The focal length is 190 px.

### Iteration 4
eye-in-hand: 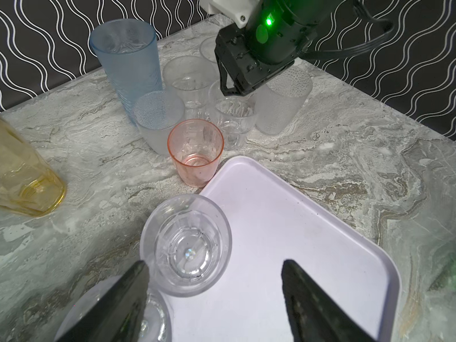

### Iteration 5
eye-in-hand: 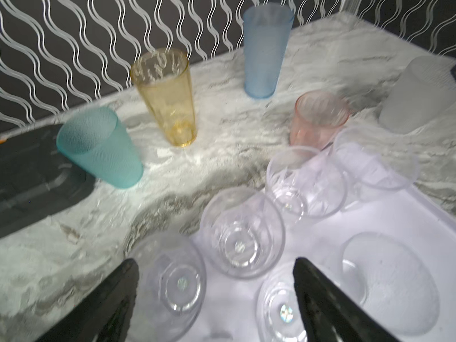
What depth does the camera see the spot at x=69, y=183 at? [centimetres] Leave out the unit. 26.9
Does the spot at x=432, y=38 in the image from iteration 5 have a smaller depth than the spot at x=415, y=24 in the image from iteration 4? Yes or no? no
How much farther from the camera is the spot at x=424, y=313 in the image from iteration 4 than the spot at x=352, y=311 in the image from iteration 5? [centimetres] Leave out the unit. 18.7
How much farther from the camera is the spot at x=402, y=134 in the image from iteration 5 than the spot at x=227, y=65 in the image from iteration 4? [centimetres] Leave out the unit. 13.8
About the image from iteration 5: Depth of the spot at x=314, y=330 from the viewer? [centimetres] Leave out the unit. 9.0
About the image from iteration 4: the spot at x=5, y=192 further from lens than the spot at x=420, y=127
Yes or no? no
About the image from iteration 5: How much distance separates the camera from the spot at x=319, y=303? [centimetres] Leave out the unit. 8.4
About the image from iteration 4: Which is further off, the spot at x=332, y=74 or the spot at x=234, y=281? spot at x=332, y=74
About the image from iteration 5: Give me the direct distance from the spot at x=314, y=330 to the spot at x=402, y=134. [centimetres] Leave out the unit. 39.6
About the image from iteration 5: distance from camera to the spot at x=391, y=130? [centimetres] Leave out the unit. 36.2
